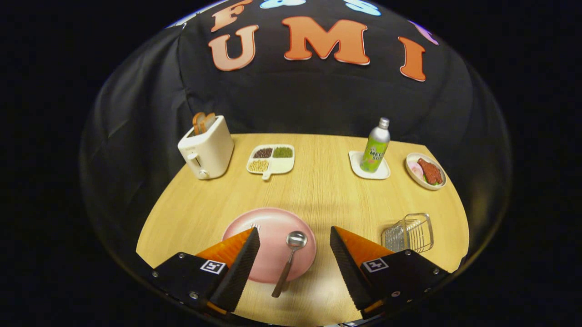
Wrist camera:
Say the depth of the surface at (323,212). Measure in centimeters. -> About 35.0 cm.
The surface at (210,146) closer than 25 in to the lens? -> yes
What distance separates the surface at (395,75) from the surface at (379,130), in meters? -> I'd say 0.411 m.
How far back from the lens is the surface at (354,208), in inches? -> Its depth is about 13.7 in.
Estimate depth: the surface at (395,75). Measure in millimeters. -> It's roughly 398 mm from the lens.
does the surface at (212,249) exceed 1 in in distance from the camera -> yes
